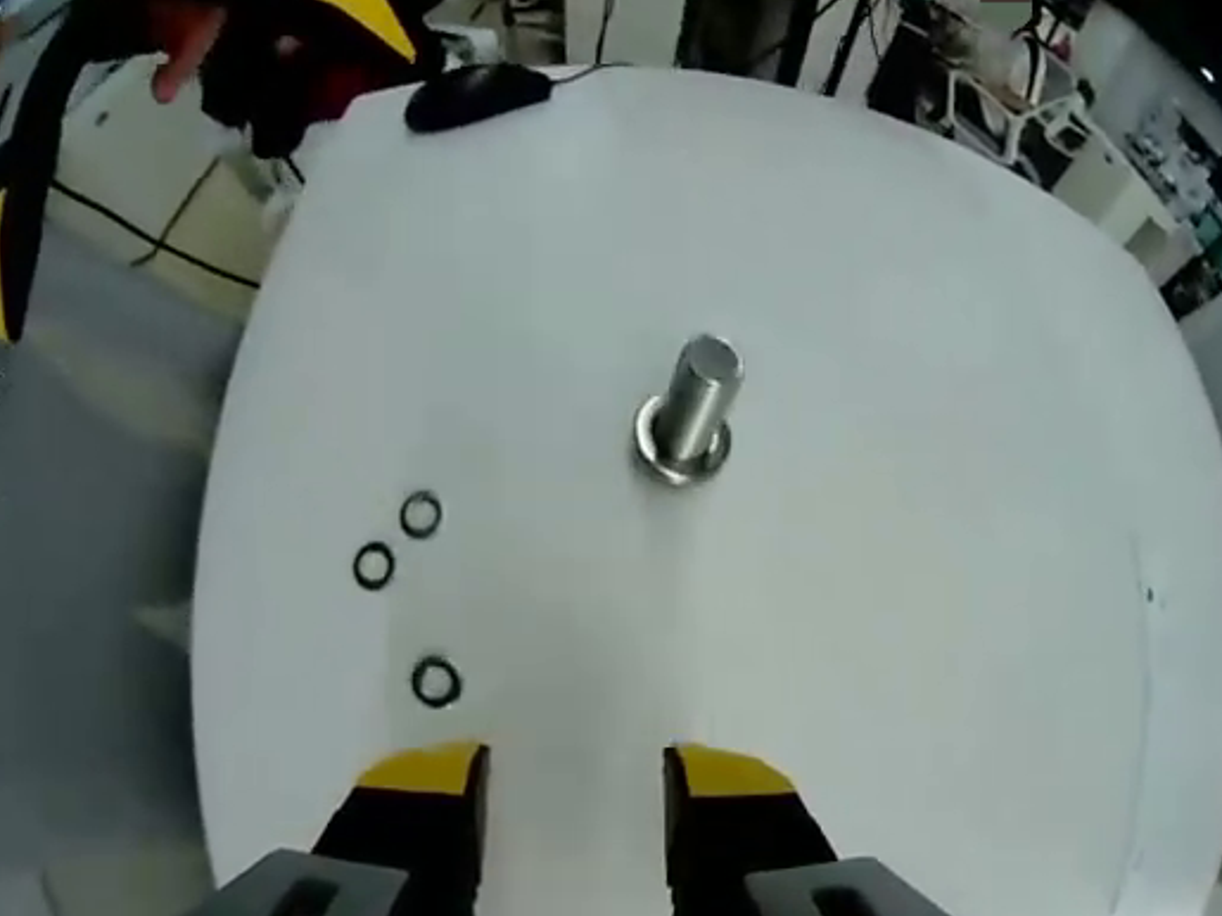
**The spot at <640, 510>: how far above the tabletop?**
around 0.0 cm

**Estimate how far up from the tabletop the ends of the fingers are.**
around 3.9 cm

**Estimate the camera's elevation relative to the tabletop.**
around 17.6 cm

